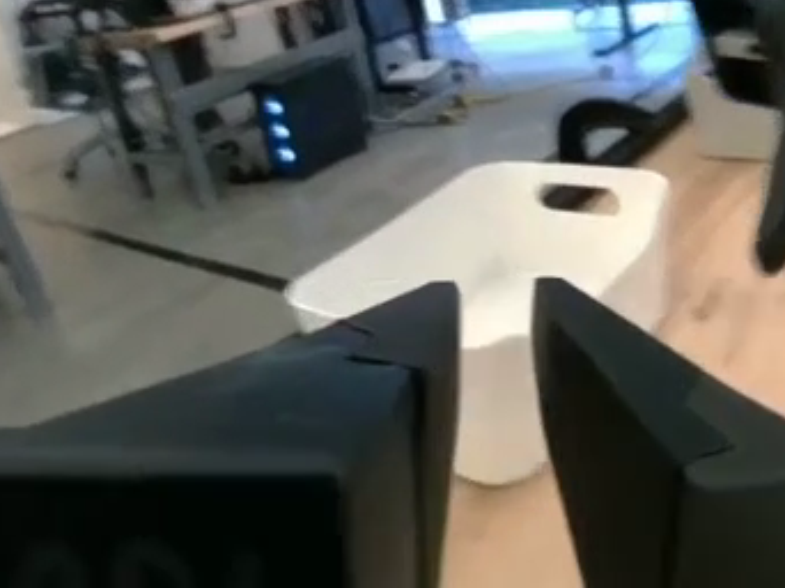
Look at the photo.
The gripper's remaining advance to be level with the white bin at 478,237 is 37 cm.
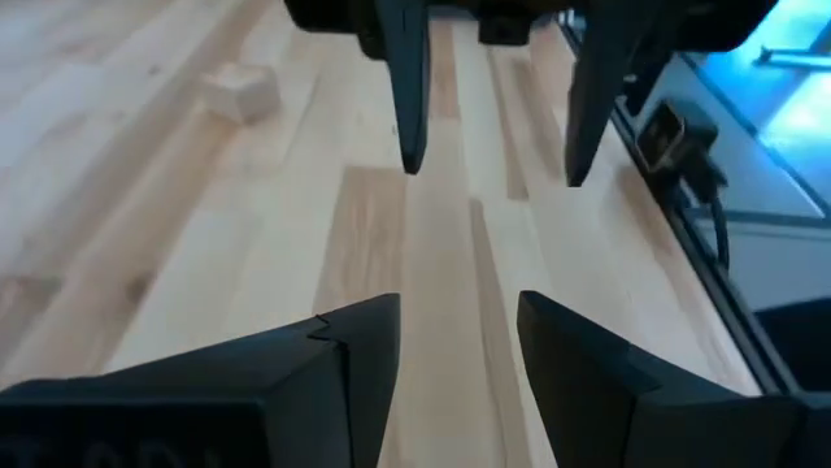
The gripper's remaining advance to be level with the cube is 24 cm.
